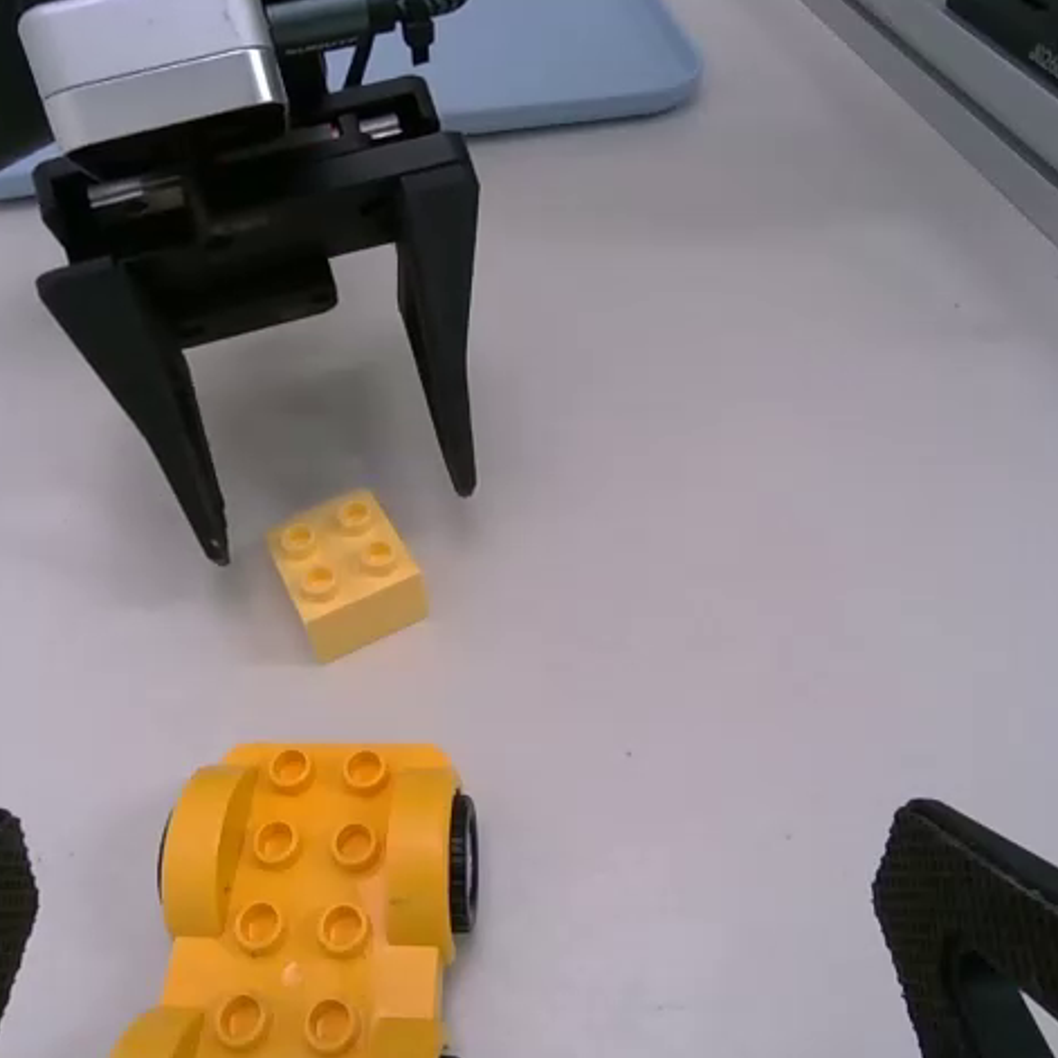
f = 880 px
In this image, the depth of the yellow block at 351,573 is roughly nine inches.
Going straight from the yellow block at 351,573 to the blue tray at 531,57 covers fourteen inches.
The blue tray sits eighteen inches from the camera.
